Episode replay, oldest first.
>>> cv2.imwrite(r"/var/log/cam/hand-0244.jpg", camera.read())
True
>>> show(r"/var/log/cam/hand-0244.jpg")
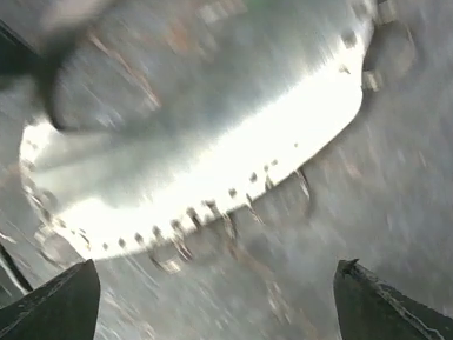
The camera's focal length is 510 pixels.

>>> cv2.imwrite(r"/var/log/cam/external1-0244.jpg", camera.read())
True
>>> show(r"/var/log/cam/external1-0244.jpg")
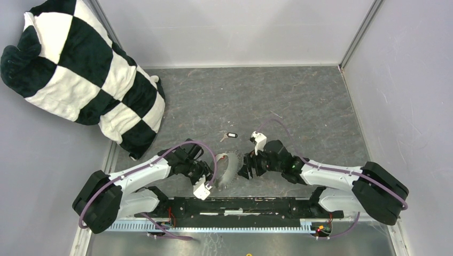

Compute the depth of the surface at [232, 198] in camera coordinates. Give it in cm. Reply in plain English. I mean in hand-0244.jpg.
The depth at the surface at [232, 198] is 18.8 centimetres.
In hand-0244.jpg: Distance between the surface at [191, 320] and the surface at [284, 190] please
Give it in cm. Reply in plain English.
Taking depth into account, the surface at [191, 320] and the surface at [284, 190] are 6.4 centimetres apart.
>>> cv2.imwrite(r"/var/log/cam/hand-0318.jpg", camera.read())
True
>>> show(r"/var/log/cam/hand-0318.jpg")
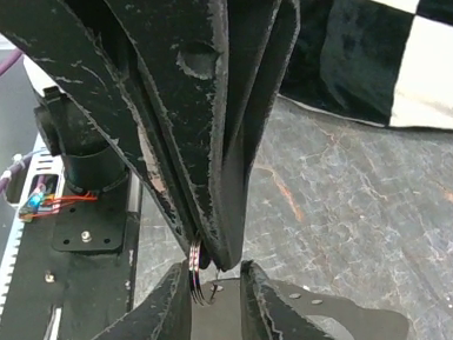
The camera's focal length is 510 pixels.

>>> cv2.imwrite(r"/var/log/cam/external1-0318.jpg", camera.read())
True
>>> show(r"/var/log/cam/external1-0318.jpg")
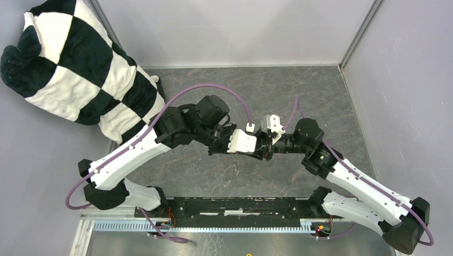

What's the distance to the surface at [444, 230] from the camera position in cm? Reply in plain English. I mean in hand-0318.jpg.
Relative to the camera, the surface at [444, 230] sits at a depth of 51.6 centimetres.
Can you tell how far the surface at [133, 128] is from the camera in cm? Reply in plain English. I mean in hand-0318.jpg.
The surface at [133, 128] appears at a camera distance of 11.7 centimetres.
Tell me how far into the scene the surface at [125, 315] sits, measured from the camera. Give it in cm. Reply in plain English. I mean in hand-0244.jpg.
Along the camera's viewing axis, the surface at [125, 315] is 21.1 centimetres out.
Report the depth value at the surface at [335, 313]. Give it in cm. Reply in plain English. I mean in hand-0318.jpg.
In camera coordinates, the surface at [335, 313] has a depth of 45.1 centimetres.
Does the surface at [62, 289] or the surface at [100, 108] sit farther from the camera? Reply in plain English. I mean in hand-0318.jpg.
Between the surface at [62, 289] and the surface at [100, 108], the more distant from the lens is the surface at [62, 289].
